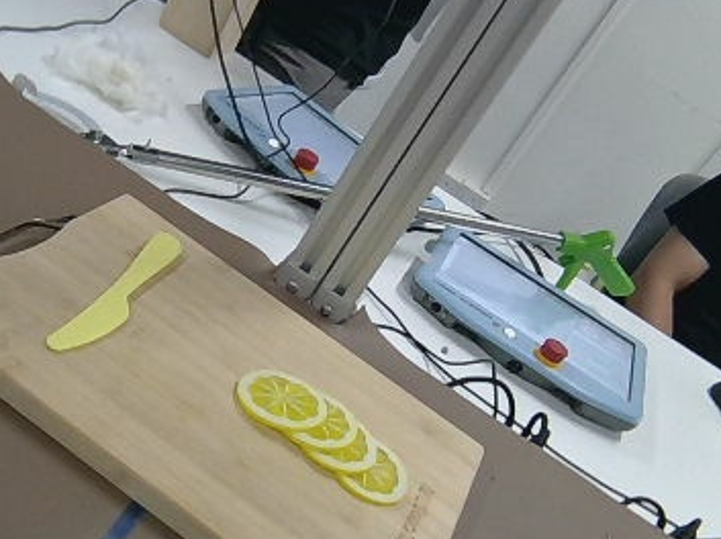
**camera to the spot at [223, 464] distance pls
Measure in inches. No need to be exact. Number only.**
21

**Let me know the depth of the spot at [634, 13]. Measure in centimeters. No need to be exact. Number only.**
244

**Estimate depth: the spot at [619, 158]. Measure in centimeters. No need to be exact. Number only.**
256

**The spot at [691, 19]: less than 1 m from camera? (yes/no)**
No.

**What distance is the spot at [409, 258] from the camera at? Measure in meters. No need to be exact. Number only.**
1.17

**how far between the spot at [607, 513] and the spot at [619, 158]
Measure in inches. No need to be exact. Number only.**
77

